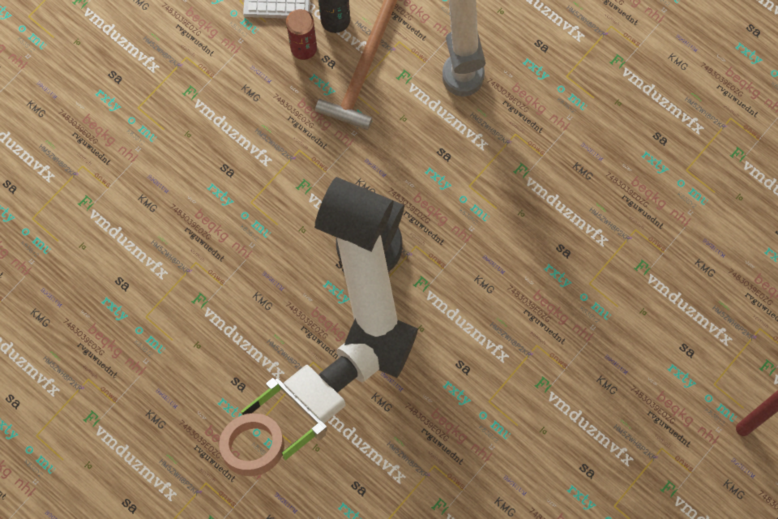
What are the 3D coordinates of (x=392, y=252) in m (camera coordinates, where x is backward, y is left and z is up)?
(-3.085, -0.007, 0.013)

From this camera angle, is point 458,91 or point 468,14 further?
point 458,91

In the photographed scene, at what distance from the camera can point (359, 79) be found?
10.462ft

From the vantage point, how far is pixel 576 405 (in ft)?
9.975

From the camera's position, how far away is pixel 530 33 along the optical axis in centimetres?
323.8

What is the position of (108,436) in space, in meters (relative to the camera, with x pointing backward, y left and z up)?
(-3.032, 0.522, -0.329)

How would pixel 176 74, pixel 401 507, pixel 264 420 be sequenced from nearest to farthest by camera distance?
1. pixel 264 420
2. pixel 401 507
3. pixel 176 74

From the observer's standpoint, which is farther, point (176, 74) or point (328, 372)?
point (176, 74)

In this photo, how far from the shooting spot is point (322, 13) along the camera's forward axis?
3175mm

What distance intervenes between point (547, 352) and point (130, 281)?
0.804 metres

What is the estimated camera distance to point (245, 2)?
127.77 inches

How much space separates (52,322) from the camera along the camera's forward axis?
3090mm

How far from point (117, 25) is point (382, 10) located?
52.8 cm

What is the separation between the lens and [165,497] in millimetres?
3001

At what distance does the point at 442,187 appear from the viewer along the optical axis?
3155mm

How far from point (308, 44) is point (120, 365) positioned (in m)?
0.713

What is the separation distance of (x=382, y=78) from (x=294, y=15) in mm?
226

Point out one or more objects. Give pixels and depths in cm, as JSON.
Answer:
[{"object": "can", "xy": [301, 34], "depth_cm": 310.1}]
